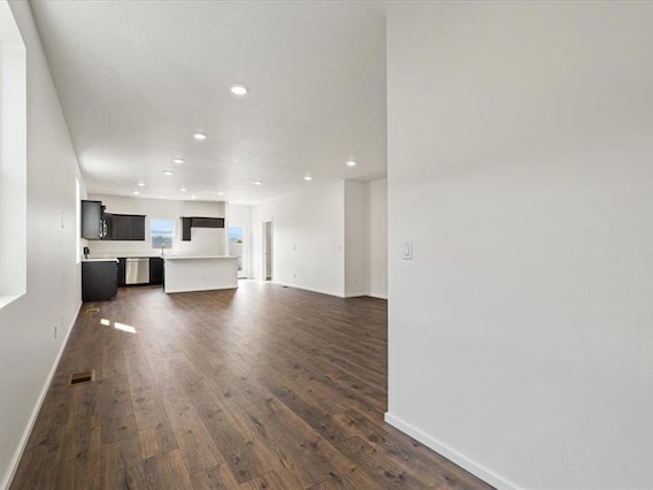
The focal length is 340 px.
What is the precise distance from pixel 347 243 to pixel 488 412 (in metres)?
6.12

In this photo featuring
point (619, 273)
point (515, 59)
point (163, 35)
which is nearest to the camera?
point (619, 273)

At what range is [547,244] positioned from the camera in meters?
1.48

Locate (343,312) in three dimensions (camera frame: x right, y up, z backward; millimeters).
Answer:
(291, -1179, -6020)

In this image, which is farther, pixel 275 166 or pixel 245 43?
pixel 275 166

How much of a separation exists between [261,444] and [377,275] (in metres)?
6.04

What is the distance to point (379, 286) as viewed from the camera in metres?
7.73

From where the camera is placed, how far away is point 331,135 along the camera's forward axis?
14.9ft

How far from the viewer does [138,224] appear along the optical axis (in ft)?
33.9

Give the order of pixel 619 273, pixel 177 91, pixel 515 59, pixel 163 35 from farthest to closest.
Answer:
1. pixel 177 91
2. pixel 163 35
3. pixel 515 59
4. pixel 619 273

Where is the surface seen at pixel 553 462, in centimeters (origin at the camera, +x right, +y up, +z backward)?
(96, -93, -146)

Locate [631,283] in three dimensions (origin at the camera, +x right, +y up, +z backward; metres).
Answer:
(1.11, -0.14, -1.25)

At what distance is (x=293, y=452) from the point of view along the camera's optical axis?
6.32ft

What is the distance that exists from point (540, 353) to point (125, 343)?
4.26 m

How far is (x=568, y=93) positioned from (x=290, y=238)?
28.2ft

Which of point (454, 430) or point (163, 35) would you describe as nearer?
point (454, 430)

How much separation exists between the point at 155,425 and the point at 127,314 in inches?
166

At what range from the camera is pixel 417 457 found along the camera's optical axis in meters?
1.89

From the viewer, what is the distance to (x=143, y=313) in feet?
19.4

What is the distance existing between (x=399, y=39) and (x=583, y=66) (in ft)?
3.74

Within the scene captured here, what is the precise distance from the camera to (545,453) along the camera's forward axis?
148 cm

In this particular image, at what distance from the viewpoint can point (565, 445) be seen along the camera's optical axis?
142 centimetres

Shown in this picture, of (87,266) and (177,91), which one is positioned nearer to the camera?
(177,91)
